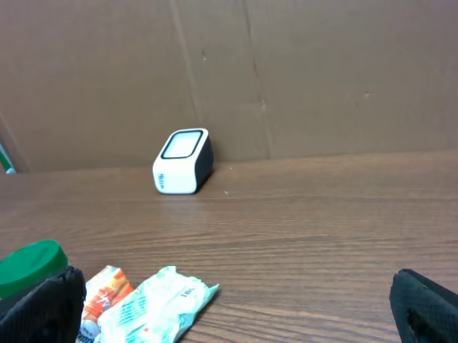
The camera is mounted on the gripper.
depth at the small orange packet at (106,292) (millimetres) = 310
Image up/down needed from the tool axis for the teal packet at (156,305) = down
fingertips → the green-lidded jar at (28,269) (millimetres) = 308
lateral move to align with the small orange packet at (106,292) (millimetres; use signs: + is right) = -140
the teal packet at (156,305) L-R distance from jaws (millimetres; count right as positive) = -89
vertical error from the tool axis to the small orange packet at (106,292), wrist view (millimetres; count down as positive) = +170
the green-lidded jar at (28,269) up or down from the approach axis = down
